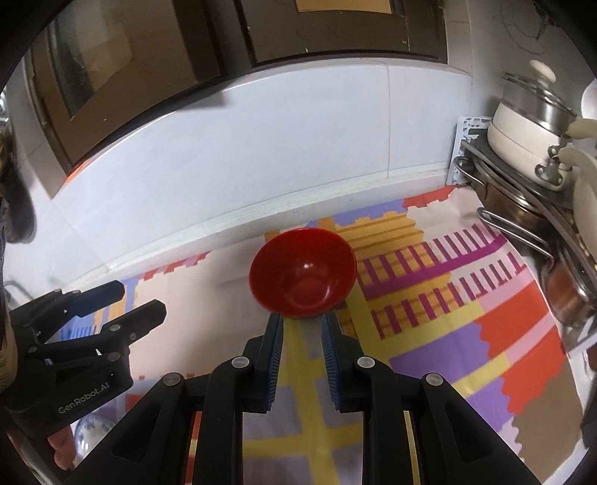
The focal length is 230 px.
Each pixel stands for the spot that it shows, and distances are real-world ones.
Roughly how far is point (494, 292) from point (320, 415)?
0.285 m

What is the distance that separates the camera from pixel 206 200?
1.062ft

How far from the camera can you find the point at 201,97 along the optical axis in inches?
8.31

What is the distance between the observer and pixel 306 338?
26.5cm

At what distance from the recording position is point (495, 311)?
0.226m

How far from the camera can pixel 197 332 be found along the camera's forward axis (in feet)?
0.954

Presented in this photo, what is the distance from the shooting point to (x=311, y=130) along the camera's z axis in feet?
0.916

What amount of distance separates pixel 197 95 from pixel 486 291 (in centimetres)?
46.4

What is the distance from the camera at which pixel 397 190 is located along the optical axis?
1.195 ft

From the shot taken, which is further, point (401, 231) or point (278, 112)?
point (401, 231)

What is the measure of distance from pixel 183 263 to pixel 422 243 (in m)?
0.396

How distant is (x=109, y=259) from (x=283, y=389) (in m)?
0.415

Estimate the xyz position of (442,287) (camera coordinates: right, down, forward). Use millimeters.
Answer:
(190, 42, 269)

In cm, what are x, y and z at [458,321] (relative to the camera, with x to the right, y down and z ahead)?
(19.8, 8.1, 23.5)

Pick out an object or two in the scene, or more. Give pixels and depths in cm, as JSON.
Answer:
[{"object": "back wall", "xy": [261, 149], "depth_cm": 28.6}]

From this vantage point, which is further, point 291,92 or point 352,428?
point 291,92

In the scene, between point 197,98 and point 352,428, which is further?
point 197,98

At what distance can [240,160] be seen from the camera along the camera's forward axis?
0.290 metres
